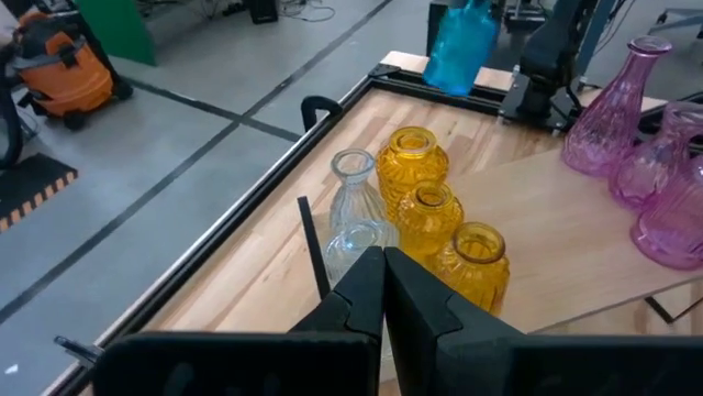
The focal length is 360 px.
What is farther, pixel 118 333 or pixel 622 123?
pixel 118 333

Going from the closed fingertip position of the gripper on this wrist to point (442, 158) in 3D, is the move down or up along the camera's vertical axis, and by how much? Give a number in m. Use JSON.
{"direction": "up", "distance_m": 0.060}

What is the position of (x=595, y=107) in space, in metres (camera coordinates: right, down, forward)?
(0.267, -0.103, 0.388)

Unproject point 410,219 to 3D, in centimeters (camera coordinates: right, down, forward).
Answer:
(4.8, 1.6, 30.0)

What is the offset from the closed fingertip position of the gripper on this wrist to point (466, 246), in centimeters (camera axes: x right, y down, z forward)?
(7.1, 1.4, 14.7)

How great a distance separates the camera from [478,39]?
39.3cm

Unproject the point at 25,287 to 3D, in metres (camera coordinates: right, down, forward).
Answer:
(-1.484, 0.392, 1.594)

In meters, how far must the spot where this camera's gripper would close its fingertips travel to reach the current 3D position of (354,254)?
0.182

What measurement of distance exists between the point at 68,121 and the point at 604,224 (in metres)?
3.048

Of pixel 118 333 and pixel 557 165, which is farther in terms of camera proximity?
pixel 118 333

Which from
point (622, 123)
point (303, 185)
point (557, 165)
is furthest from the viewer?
point (303, 185)

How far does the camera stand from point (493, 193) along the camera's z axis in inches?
16.52

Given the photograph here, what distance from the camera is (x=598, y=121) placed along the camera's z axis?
39.0 centimetres

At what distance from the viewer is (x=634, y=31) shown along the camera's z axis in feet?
8.769

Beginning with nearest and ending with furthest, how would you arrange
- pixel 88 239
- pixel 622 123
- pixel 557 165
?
1. pixel 622 123
2. pixel 557 165
3. pixel 88 239

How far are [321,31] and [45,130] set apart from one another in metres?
2.227

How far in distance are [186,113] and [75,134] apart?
75.0 centimetres

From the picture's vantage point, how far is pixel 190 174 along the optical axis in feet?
6.572

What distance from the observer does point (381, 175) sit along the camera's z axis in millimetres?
358

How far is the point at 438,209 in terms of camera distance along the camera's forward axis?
29.0 cm

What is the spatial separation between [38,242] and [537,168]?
7.411 ft

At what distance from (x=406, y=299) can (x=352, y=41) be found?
10.465ft

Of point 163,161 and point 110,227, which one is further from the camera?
point 163,161

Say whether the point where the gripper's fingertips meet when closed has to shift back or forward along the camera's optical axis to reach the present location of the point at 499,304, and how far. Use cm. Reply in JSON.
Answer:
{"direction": "forward", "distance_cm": 17.3}

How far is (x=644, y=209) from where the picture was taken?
350mm

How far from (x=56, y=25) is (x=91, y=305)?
186.2 cm

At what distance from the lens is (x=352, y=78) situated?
100.08 inches
